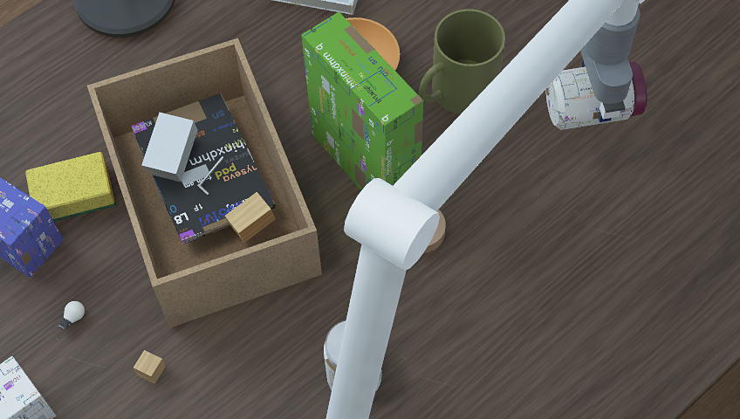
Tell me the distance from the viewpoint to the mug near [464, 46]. 1.64 metres
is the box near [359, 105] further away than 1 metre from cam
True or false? true
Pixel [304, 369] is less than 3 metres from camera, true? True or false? true
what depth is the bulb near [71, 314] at 1.47 metres
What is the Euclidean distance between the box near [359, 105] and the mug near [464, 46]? 0.30 metres
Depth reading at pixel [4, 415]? 1.36 metres
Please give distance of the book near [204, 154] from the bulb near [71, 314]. 0.26 metres
